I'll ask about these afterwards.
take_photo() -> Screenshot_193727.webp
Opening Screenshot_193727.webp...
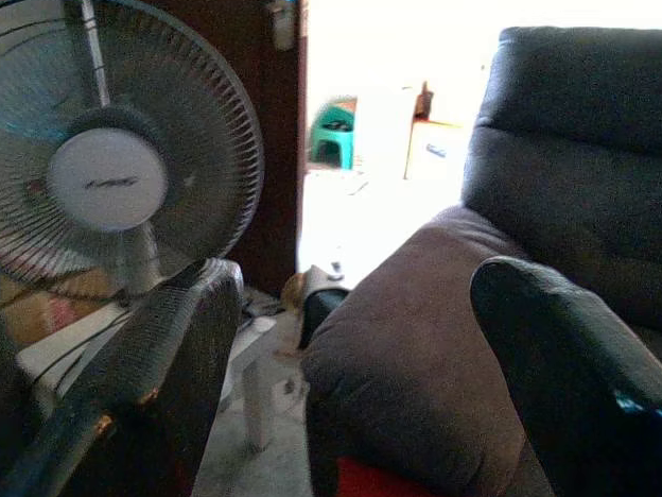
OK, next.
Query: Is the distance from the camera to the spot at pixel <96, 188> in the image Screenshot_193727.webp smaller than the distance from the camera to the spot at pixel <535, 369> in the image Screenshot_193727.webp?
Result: no
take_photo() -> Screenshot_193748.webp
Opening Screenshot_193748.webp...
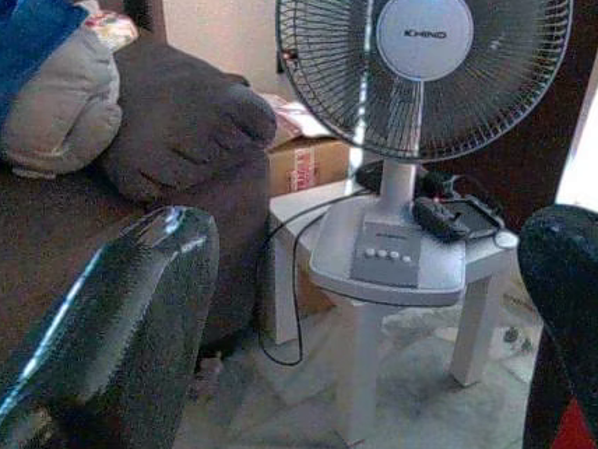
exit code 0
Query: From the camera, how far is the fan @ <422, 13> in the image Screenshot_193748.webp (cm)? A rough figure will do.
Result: Along the camera's viewing axis, the fan @ <422, 13> in the image Screenshot_193748.webp is 57 cm out.
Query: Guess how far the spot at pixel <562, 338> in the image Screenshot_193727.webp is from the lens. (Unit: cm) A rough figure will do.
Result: The camera sees the spot at pixel <562, 338> in the image Screenshot_193727.webp at a depth of 7 cm.
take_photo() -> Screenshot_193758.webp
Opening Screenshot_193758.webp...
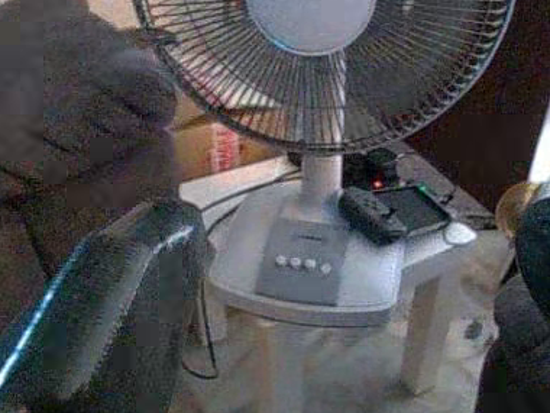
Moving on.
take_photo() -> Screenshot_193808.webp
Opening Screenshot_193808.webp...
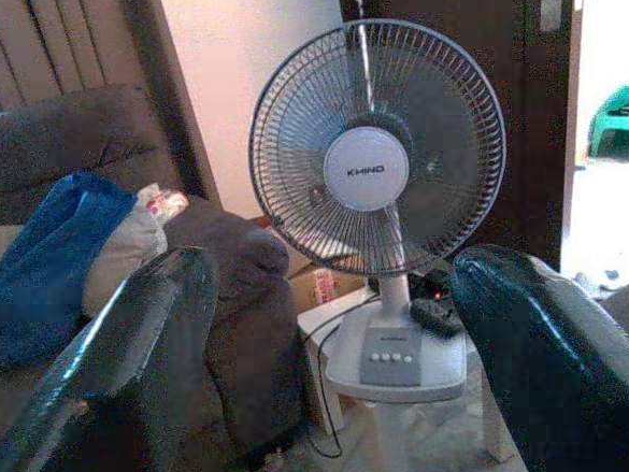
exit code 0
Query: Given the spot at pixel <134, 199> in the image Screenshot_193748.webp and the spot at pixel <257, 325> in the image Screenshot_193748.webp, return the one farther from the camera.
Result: Of the spot at pixel <134, 199> in the image Screenshot_193748.webp and the spot at pixel <257, 325> in the image Screenshot_193748.webp, the one with the larger depth is the spot at pixel <257, 325> in the image Screenshot_193748.webp.
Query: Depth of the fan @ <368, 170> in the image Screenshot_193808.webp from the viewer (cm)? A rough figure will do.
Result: The depth of the fan @ <368, 170> in the image Screenshot_193808.webp is 53 cm.
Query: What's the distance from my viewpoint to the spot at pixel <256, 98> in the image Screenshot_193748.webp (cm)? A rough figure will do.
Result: Along the camera's viewing axis, the spot at pixel <256, 98> in the image Screenshot_193748.webp is 92 cm out.
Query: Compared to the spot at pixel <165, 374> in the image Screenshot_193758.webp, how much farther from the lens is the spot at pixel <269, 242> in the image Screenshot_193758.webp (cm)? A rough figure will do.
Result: Along the viewing axis, the spot at pixel <269, 242> in the image Screenshot_193758.webp lies beyond the spot at pixel <165, 374> in the image Screenshot_193758.webp by 67 cm.
